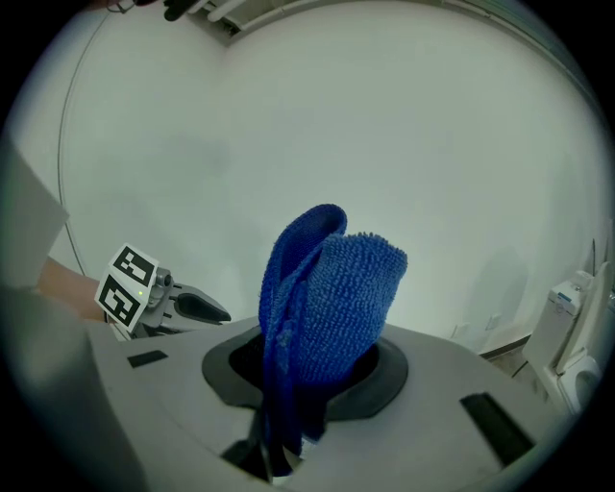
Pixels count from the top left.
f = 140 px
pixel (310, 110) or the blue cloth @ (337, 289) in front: blue cloth @ (337, 289)
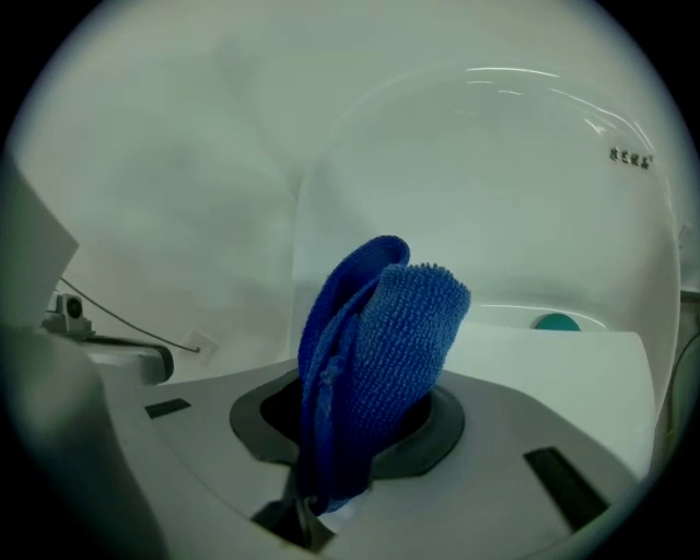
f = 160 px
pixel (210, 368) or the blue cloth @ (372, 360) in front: blue cloth @ (372, 360)
